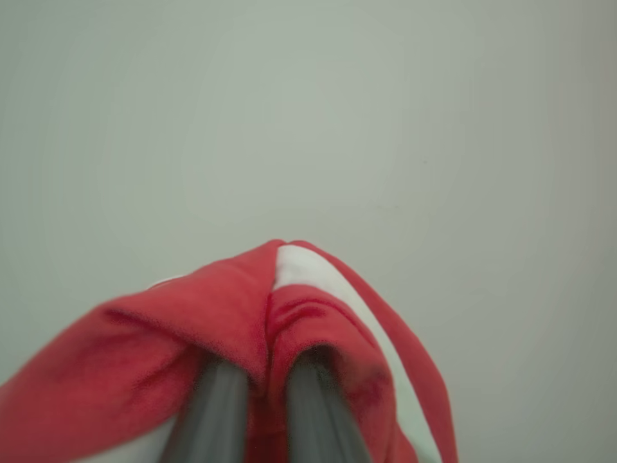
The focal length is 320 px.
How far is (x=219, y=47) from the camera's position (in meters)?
0.54

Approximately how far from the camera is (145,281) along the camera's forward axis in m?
0.51

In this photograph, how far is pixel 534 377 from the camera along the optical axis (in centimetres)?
69.7

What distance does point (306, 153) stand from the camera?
0.58 m

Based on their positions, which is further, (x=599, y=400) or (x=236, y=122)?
(x=599, y=400)

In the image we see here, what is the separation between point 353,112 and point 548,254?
0.51 metres

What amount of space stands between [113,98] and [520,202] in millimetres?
796

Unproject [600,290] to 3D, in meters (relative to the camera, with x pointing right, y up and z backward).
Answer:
(0.539, -0.110, -0.608)

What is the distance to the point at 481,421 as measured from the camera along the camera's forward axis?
2.190 feet

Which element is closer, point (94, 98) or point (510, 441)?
point (94, 98)

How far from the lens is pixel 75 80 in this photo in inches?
19.08

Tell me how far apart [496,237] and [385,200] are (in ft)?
0.83

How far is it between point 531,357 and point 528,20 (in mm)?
692

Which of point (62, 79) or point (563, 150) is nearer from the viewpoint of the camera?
point (62, 79)

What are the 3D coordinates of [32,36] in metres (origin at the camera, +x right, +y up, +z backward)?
(-0.449, 0.321, -0.467)

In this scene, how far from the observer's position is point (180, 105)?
52.5 cm

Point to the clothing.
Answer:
(223,322)

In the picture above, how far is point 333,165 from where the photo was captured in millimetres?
590
